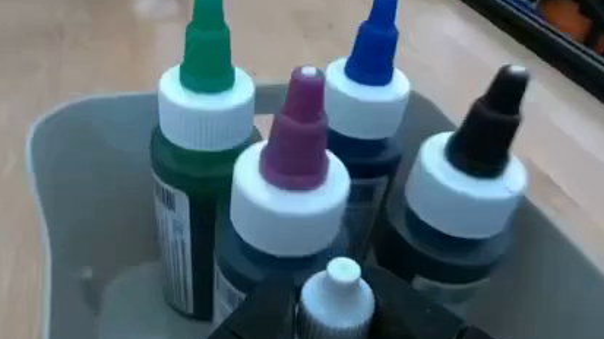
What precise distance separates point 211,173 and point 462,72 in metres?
0.313

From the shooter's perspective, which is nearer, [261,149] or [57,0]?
[261,149]

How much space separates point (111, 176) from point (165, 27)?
0.847ft

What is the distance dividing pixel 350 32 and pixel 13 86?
26.8 cm

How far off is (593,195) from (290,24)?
0.269m

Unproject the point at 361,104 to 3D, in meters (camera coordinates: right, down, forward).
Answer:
(0.017, -0.018, 0.137)

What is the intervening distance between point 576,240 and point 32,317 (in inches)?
10.39

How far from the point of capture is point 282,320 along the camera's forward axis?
2.96 inches

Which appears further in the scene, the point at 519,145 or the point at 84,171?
the point at 519,145

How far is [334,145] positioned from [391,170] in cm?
2.1

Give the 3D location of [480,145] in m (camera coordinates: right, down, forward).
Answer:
(0.041, -0.005, 0.112)

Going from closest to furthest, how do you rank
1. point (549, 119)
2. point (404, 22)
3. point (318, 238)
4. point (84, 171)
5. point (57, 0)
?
point (318, 238) → point (84, 171) → point (549, 119) → point (57, 0) → point (404, 22)

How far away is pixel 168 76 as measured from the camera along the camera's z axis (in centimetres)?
13.2

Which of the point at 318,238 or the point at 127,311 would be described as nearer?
the point at 318,238

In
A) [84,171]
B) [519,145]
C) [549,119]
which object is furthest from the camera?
[549,119]

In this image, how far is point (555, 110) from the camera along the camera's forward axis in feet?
1.197

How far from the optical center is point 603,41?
246.3 cm

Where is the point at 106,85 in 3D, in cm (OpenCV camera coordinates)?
(-12.9, -5.5, 31.1)

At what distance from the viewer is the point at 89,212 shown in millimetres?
163

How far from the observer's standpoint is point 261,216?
0.105 m

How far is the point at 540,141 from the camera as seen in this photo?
32.8cm

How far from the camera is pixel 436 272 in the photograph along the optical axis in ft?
0.407

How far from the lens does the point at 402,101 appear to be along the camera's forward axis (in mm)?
140
